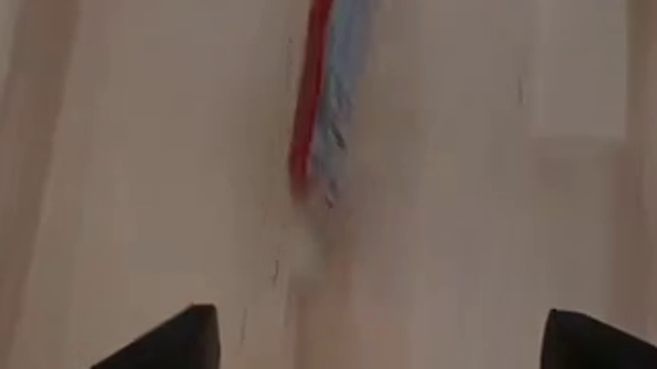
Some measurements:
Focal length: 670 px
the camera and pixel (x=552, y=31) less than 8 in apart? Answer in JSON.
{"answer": false}
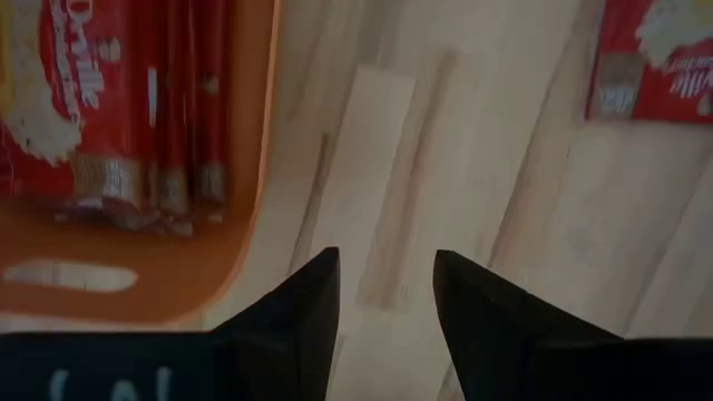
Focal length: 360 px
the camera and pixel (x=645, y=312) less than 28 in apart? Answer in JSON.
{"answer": true}
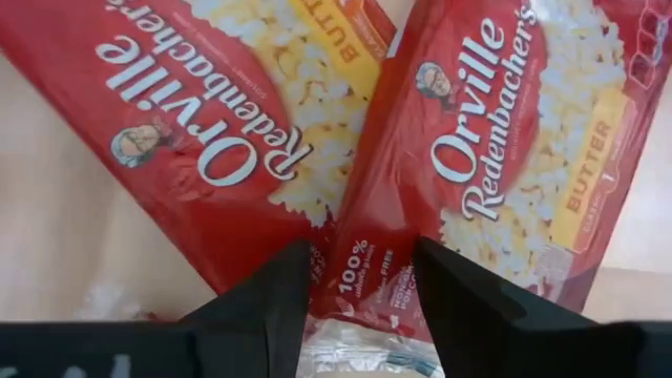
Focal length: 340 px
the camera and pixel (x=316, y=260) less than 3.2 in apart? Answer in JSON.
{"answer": false}
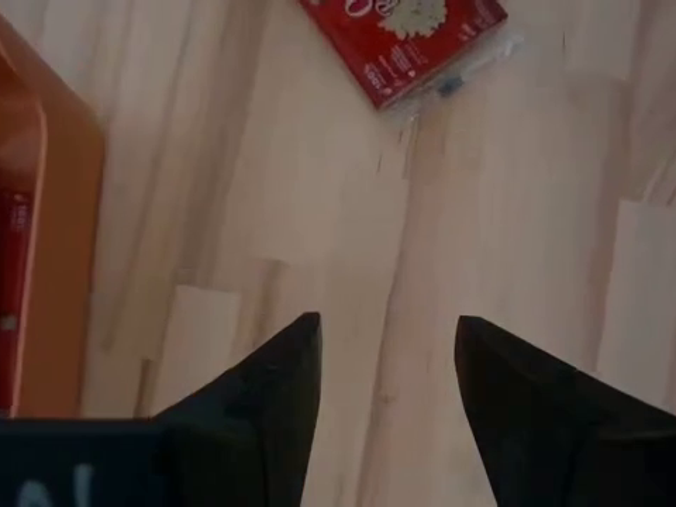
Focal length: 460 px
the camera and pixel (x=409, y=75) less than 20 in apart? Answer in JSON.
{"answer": true}
